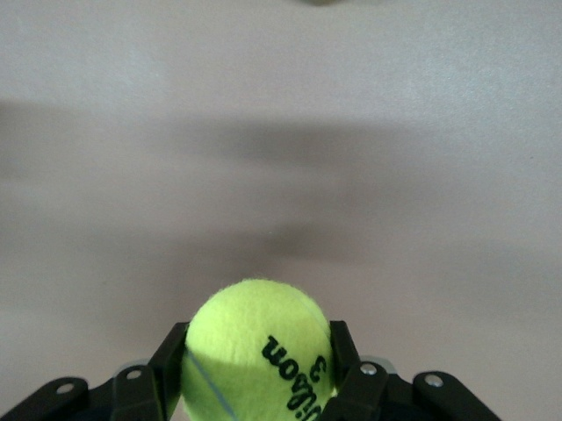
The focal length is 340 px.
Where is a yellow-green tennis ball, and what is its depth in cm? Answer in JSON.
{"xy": [258, 363], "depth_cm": 11.6}
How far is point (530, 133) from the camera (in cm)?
23.4
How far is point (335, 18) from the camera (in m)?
0.246
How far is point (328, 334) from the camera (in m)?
0.139
